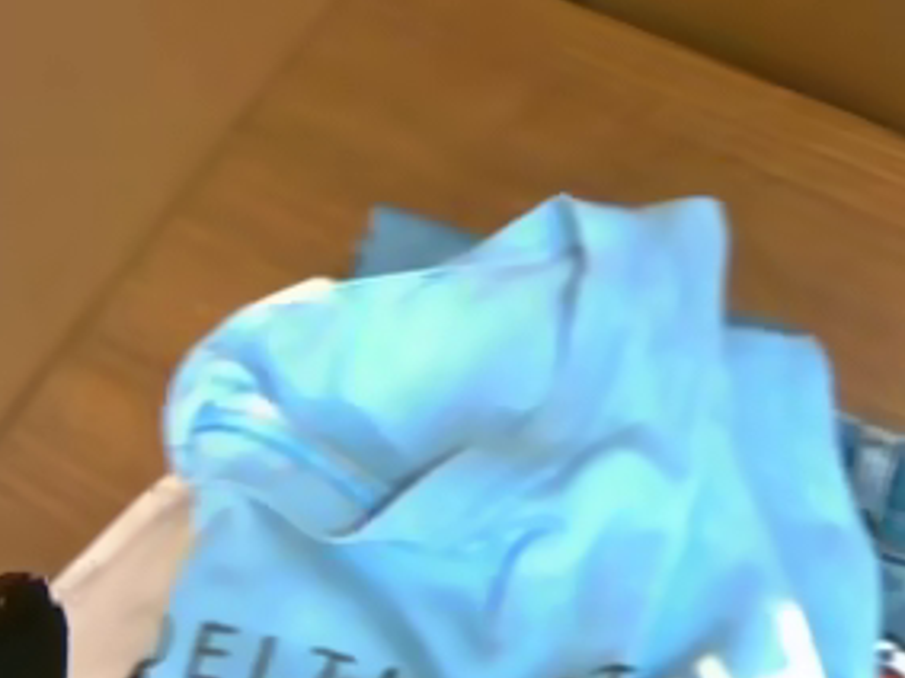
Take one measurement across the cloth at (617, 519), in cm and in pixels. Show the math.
Real size ~ 18.0 cm
Edge pixels: (196, 519), (858, 519)
Size in the image = 858 - 196 = 662 px
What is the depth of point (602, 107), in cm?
51.6
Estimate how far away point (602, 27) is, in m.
0.537
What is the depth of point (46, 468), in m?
0.454
